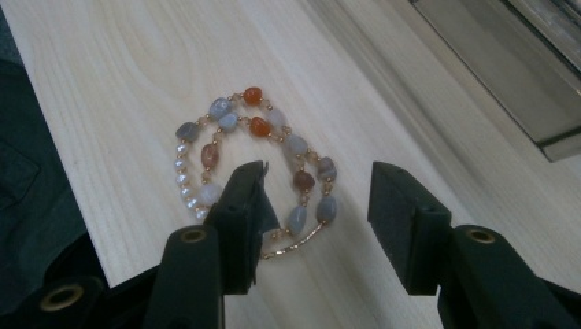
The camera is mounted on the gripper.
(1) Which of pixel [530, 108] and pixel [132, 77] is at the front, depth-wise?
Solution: pixel [530, 108]
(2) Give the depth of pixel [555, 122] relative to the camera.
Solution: 3.5 inches
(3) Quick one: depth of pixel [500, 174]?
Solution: 5.0 inches
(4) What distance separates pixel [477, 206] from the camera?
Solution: 4.9 inches
